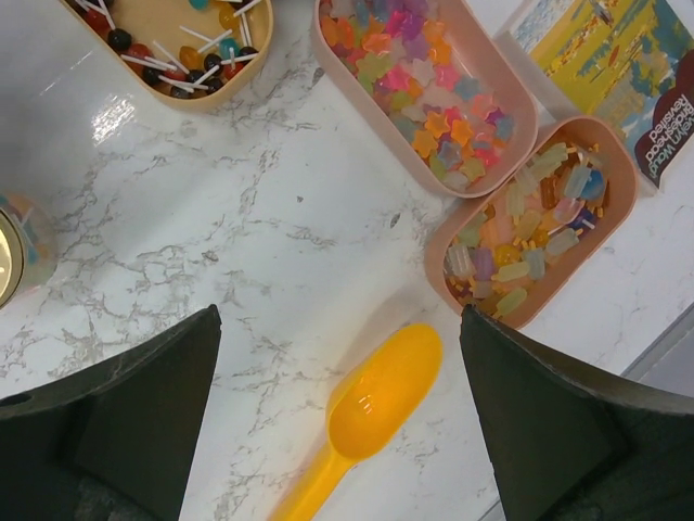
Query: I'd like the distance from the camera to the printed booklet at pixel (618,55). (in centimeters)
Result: 35.2 centimeters.
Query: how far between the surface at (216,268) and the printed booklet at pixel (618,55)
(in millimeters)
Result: 376 millimeters.
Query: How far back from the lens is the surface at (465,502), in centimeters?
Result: 40.8 centimeters.
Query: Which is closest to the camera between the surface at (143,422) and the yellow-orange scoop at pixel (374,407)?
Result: The surface at (143,422).
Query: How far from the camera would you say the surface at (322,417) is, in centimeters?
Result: 36.6 centimeters.
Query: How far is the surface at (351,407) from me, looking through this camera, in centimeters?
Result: 35.2 centimeters.
